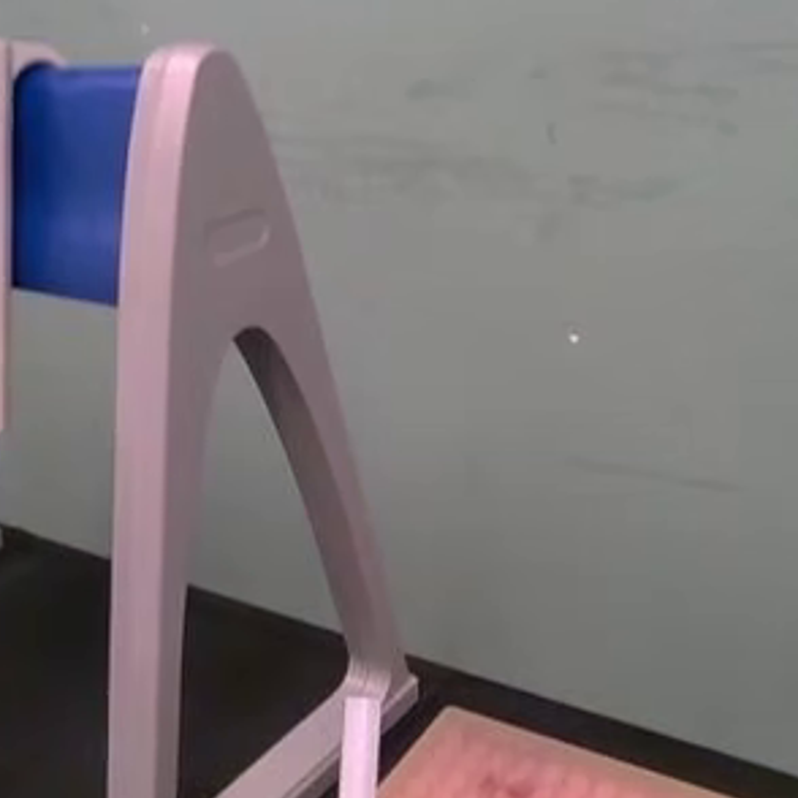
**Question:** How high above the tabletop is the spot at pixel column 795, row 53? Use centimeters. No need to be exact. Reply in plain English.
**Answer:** It's 23 centimeters up.

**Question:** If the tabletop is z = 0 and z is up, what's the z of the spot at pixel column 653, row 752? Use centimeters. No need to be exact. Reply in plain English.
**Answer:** Its height is 0 centimeters.

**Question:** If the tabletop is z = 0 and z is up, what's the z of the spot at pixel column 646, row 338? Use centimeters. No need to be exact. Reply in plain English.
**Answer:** Its height is 7 centimeters.

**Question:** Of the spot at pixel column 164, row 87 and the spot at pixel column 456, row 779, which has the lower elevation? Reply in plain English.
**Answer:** It's the spot at pixel column 456, row 779.

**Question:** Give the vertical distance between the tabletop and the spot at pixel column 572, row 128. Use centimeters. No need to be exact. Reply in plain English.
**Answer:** Its height is 19 centimeters.

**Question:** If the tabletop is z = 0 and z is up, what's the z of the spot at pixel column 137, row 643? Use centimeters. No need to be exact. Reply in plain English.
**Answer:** Its height is 11 centimeters.

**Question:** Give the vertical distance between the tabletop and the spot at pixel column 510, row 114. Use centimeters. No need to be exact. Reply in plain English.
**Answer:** Its height is 20 centimeters.

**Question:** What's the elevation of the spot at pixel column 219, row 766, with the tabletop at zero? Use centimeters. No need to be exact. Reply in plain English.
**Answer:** It's 0 centimeters up.

